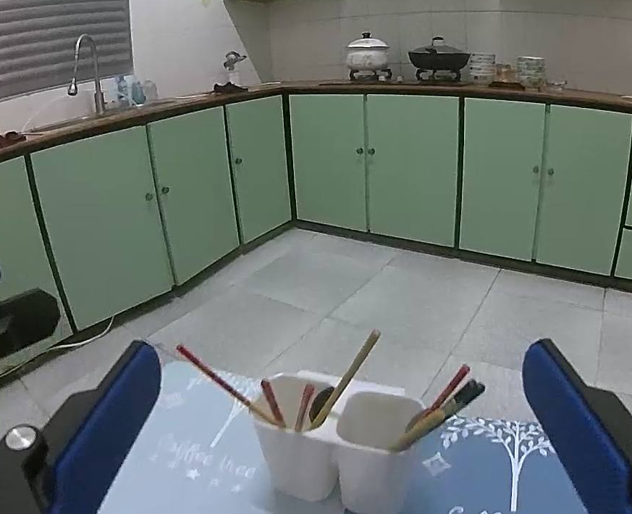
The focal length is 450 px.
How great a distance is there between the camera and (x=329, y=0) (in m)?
2.371

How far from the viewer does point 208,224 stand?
1930 millimetres

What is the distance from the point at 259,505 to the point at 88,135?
1388 mm

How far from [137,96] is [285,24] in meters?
1.169

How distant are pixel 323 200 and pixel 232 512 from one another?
6.602 ft

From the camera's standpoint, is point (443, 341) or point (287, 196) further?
point (287, 196)

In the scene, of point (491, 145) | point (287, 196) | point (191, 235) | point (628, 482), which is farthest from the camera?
point (287, 196)

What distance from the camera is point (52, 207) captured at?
133.2cm

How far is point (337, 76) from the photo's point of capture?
2.548m

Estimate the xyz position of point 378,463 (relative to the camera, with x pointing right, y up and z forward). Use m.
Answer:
(0.050, -0.173, 0.340)

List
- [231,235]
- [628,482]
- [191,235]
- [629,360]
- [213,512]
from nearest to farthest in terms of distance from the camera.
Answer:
[628,482] < [213,512] < [629,360] < [191,235] < [231,235]

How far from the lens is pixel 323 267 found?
204.5 cm

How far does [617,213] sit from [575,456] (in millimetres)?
1801

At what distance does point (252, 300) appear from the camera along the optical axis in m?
1.803

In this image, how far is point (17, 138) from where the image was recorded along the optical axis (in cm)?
126.7

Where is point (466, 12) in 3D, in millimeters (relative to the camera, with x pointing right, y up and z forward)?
(772, 1259, 1955)

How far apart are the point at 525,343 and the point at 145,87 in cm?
207.4

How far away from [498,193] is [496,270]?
0.353 meters

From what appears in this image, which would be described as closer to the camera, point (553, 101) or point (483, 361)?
point (483, 361)

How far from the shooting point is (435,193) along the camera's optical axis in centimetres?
193.2

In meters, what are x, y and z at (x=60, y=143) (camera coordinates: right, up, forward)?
(-0.878, 0.364, 1.297)

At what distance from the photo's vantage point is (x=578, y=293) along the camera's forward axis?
1.601m

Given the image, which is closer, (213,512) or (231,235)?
(213,512)
